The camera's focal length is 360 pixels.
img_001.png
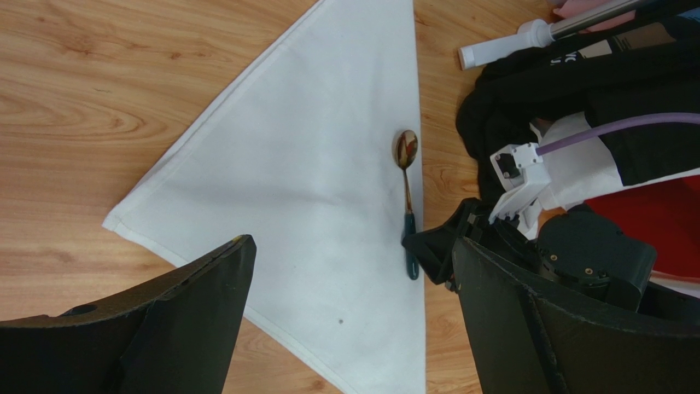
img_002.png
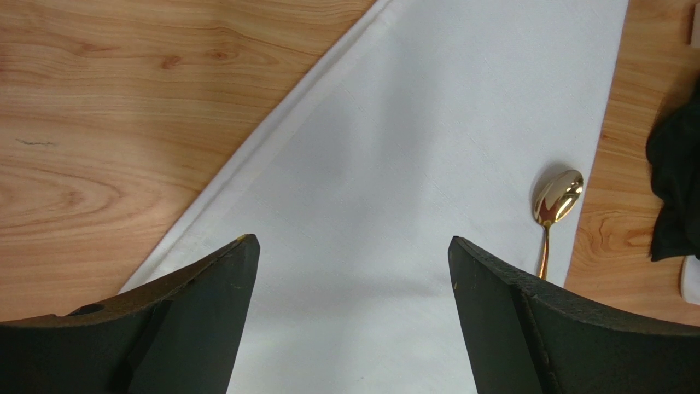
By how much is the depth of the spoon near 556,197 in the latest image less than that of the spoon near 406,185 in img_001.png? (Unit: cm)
19.1 centimetres.
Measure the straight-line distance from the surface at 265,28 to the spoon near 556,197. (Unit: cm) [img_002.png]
Approximately 22.6 centimetres.
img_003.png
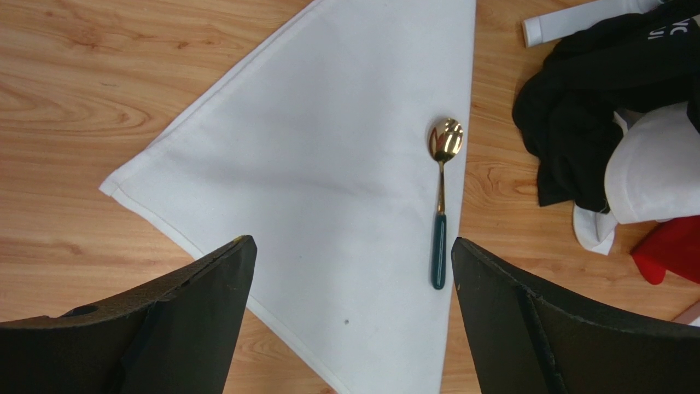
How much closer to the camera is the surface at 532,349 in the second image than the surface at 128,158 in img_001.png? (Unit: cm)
21.8 centimetres.
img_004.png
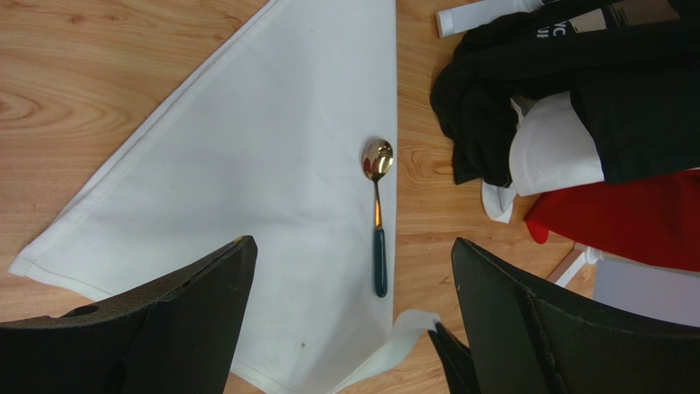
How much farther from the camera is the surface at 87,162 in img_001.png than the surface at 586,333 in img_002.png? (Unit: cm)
22.2 centimetres.
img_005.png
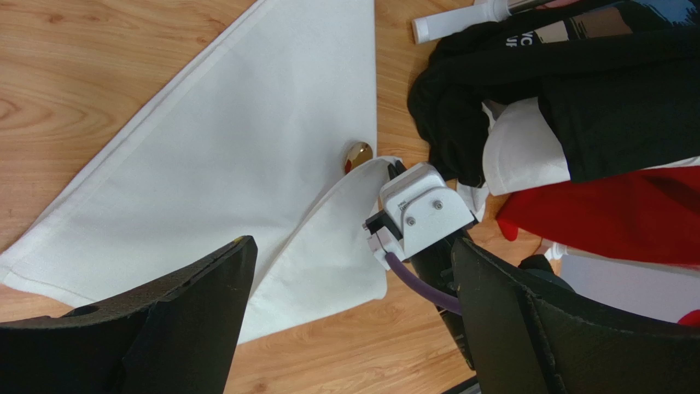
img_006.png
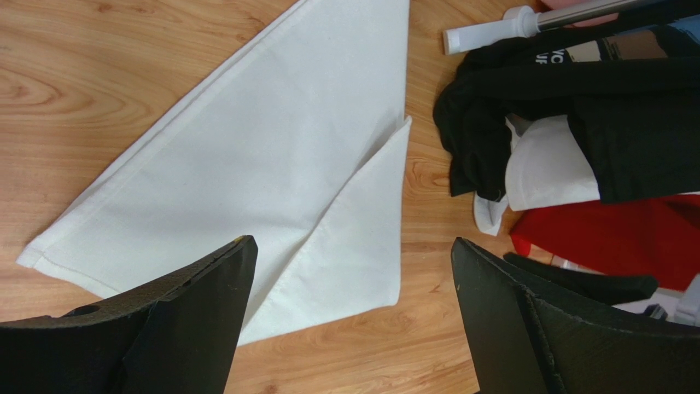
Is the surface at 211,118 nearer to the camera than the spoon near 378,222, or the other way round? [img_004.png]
The surface at 211,118.
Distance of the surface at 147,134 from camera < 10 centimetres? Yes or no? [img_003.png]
No.
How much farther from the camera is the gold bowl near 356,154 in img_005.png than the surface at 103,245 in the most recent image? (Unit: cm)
14.4 centimetres.
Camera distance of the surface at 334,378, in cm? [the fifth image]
Approximately 43.5 centimetres.
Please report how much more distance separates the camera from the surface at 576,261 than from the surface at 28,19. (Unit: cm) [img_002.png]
Approximately 16.2 centimetres.
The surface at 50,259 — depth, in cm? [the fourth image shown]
Approximately 25.2 centimetres.
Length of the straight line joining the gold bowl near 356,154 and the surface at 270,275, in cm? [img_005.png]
Approximately 16.1 centimetres.
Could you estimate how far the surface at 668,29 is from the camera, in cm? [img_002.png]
Approximately 26.4 centimetres.
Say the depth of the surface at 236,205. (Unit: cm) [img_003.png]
Approximately 32.4 centimetres.
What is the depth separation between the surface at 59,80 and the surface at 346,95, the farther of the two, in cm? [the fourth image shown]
Approximately 12.6 centimetres.
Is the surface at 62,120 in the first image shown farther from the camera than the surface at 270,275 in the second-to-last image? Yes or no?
No.
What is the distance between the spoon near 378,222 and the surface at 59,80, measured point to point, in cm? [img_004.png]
Approximately 31.1 centimetres.
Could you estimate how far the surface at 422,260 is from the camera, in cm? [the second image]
Approximately 24.2 centimetres.
